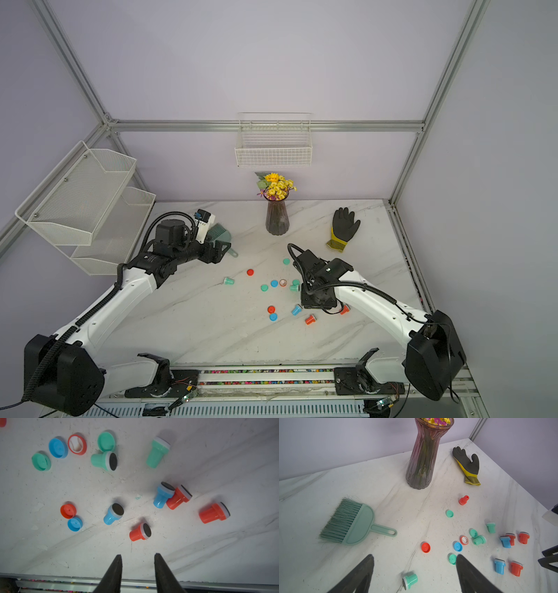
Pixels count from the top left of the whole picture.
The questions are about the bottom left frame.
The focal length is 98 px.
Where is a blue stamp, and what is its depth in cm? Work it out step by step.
Pixel: (113, 514)
Edges: (103, 521), (121, 506)
Span in pixels = sqrt((121 - 103)^2 + (521 - 506)^2) = 23 px
Real span ≈ 3.9 cm
Depth = focal length * real span / span in pixels = 98 * 3.9 / 23 = 16.6 cm
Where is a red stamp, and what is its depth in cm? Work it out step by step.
Pixel: (139, 532)
Edges: (131, 541), (149, 527)
Span in pixels = sqrt((149 - 131)^2 + (541 - 527)^2) = 23 px
Real span ≈ 3.9 cm
Depth = focal length * real span / span in pixels = 98 * 3.9 / 23 = 16.6 cm
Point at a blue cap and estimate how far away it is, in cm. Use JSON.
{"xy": [75, 523], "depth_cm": 19.5}
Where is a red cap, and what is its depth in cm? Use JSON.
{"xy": [68, 511], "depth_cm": 19.0}
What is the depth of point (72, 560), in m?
0.225
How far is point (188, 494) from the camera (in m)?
0.142
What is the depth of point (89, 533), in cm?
20.2
